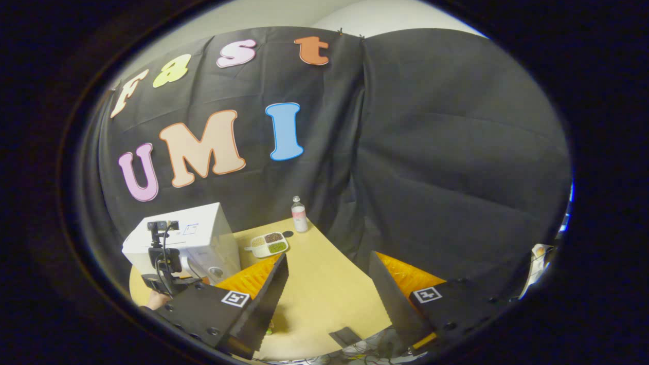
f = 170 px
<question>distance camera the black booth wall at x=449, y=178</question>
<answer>about 512 mm</answer>
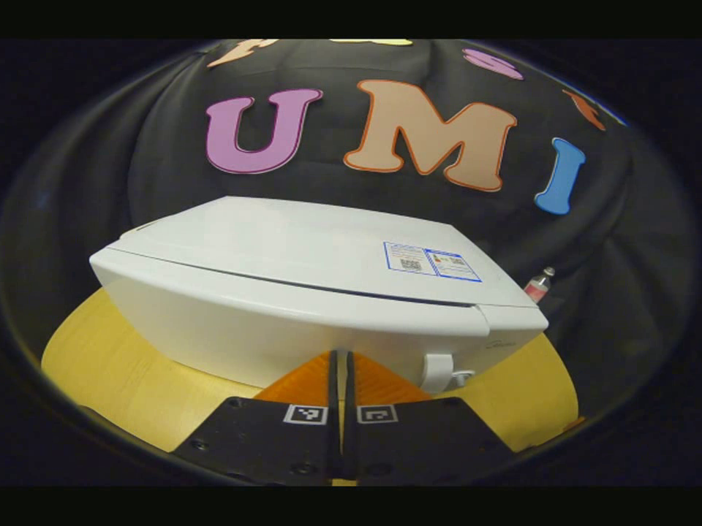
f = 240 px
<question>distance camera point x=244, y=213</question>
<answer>about 263 mm</answer>
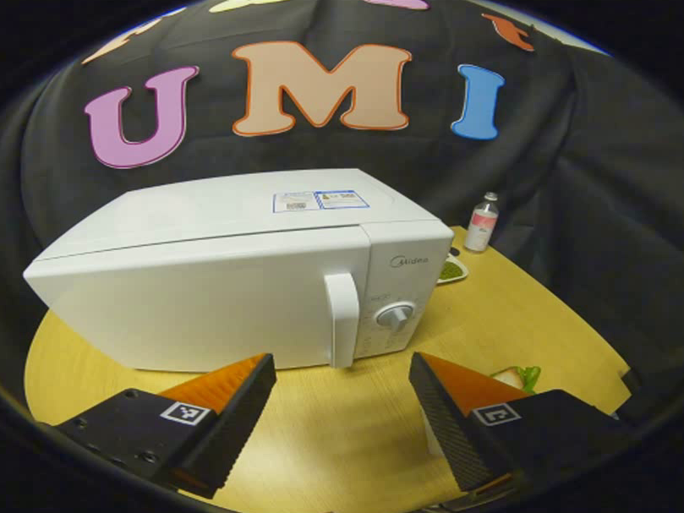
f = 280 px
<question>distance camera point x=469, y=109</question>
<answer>about 528 mm</answer>
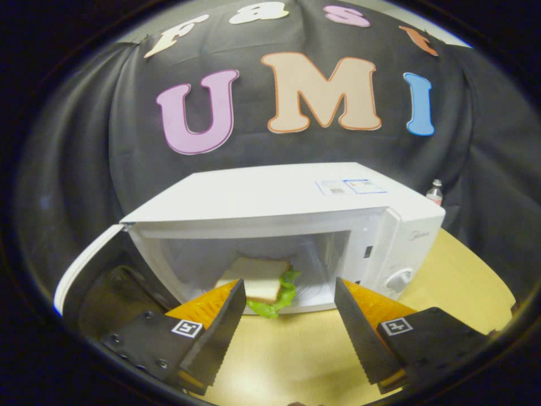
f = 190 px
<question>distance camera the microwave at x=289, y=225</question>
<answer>about 172 mm</answer>
